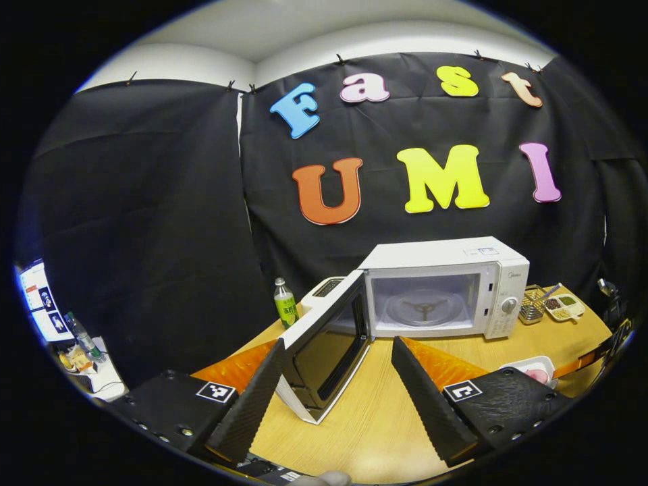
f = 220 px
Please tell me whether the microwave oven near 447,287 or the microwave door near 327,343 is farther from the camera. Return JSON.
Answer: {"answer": "microwave oven"}
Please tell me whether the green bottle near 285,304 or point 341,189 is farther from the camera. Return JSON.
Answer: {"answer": "point 341,189"}
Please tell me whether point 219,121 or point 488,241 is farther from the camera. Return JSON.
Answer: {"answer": "point 219,121"}
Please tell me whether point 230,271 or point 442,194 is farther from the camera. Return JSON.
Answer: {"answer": "point 230,271"}
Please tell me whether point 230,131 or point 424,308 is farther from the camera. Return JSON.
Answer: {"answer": "point 230,131"}
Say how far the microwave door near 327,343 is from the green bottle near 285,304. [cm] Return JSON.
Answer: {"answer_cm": 30.4}
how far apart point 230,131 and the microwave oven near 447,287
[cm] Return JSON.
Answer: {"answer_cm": 119.7}
